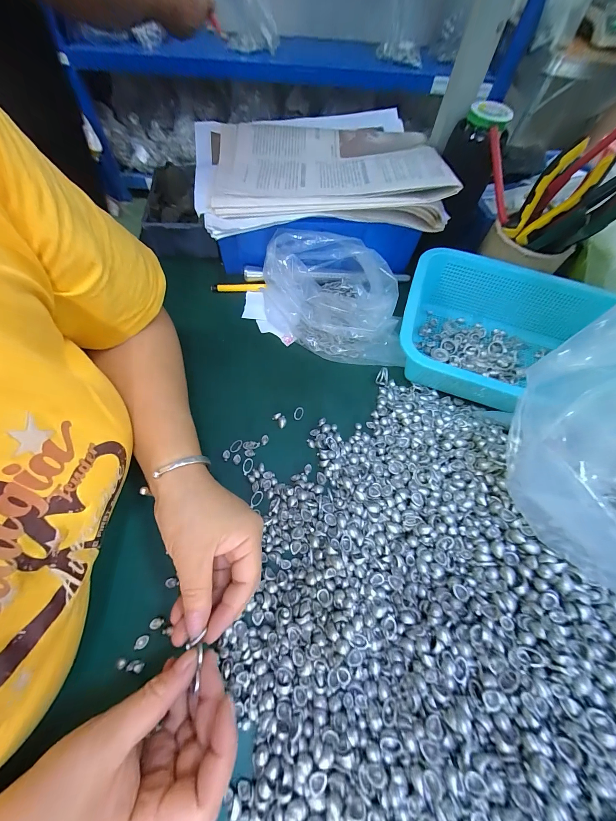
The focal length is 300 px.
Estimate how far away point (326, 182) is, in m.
0.365
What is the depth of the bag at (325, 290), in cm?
37.3
